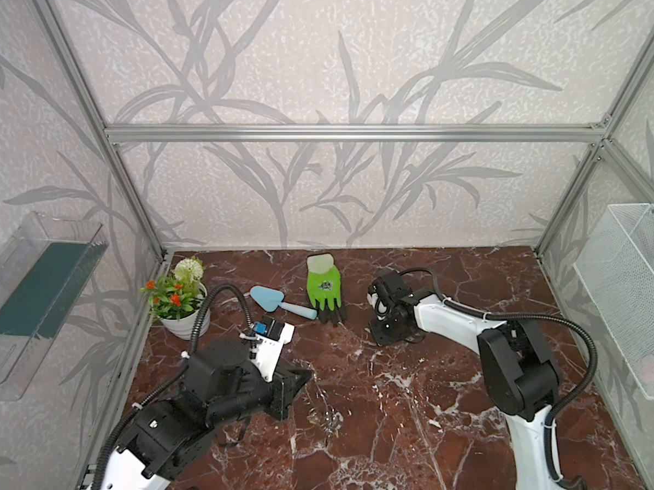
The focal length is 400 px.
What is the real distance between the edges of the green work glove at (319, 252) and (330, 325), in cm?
24.2
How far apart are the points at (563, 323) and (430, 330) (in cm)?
23.5
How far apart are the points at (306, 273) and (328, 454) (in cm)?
50.2
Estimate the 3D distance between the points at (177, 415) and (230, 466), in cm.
40.1
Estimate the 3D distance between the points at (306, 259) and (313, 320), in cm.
22.2
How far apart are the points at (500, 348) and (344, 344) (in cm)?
50.4
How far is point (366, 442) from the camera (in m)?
0.864
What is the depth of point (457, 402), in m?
0.925
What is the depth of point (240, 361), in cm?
50.9
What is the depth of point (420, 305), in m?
0.735
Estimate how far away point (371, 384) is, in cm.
95.1
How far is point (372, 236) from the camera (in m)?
1.236
